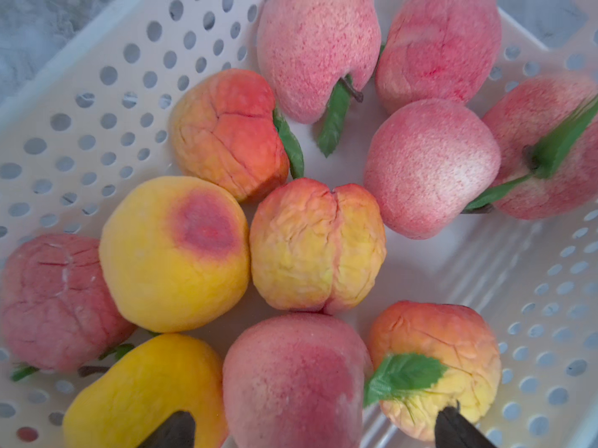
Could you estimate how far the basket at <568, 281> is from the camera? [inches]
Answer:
6.1in
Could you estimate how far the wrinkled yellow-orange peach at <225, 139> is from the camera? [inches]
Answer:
5.4in
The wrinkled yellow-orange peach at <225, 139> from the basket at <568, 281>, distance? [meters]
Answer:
0.195m
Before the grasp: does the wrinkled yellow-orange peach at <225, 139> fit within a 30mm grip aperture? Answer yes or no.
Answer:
no
